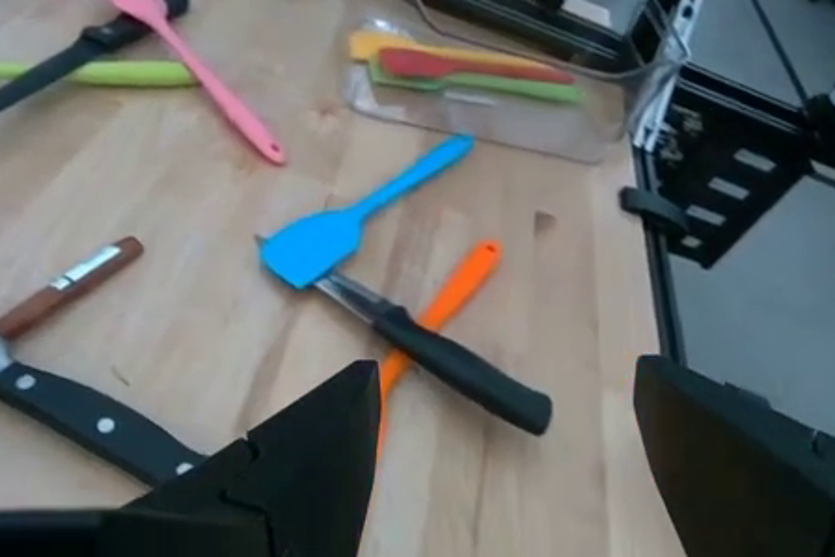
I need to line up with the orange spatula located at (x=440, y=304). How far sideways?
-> 0.6 in to the left
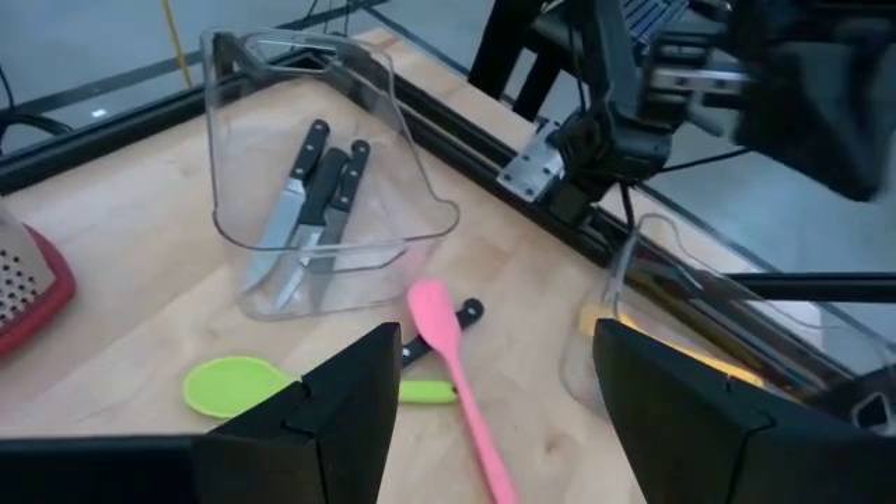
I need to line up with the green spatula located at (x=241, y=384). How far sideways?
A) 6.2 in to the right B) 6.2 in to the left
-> B
